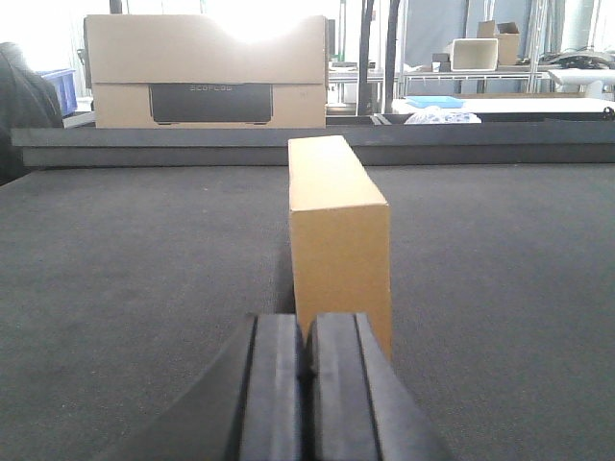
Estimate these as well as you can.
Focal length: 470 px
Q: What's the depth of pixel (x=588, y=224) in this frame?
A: 646 mm
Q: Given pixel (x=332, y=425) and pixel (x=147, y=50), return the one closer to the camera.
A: pixel (x=332, y=425)
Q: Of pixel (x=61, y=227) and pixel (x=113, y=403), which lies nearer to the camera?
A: pixel (x=113, y=403)
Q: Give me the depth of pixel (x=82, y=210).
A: 733 mm
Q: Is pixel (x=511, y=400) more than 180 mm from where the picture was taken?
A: yes
